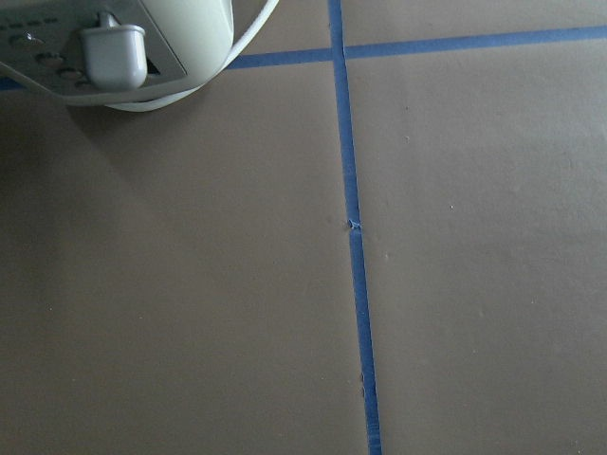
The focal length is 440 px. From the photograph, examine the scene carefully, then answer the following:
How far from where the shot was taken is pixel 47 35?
0.199 metres

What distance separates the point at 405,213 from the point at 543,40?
0.172m

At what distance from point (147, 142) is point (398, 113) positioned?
0.193 metres

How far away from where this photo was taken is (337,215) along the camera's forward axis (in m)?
0.338

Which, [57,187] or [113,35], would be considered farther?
[57,187]

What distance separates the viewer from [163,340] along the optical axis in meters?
0.337

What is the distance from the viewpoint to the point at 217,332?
338mm

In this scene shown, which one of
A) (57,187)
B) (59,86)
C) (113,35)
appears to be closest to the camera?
(113,35)

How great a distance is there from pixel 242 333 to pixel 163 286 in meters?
0.070

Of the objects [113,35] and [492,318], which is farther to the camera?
[492,318]

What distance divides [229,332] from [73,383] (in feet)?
0.411

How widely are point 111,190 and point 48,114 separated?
0.074 meters

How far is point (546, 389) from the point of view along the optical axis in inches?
13.53

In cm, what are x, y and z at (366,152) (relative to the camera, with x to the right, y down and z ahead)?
(4.8, -6.0, 33.8)

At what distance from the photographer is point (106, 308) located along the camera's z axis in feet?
1.100

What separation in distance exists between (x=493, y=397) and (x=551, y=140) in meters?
0.205

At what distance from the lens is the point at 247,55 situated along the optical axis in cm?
33.5

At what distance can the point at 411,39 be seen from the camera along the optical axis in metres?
0.337

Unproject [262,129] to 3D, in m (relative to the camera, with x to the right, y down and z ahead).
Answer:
(-0.032, -0.077, 0.336)

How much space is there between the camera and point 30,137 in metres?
0.332

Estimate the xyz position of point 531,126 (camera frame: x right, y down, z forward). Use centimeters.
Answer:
(17.6, -8.0, 34.0)

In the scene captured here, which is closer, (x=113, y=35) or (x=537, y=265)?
(x=113, y=35)

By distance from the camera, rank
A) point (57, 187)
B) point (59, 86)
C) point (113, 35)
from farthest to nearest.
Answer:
point (57, 187)
point (59, 86)
point (113, 35)
